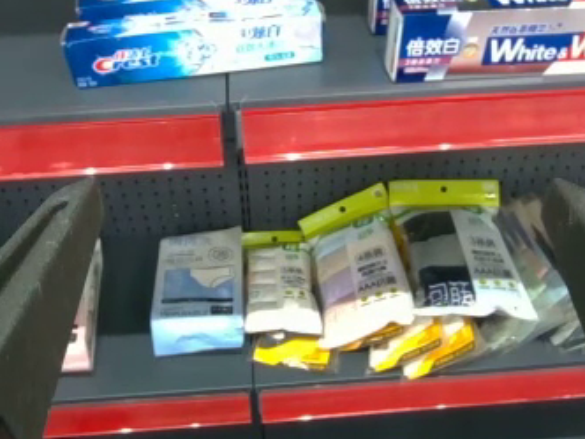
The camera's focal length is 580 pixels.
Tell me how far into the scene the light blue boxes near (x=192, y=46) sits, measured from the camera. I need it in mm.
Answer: 444mm or so.
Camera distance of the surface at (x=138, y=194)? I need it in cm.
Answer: Around 85.4cm.
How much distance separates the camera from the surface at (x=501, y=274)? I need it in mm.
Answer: It's 750mm away.
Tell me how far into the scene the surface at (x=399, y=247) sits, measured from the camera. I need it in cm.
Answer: Looks like 82.5cm.
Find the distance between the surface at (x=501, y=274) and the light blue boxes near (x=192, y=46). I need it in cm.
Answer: Around 50.0cm.
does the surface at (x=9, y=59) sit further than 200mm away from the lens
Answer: yes
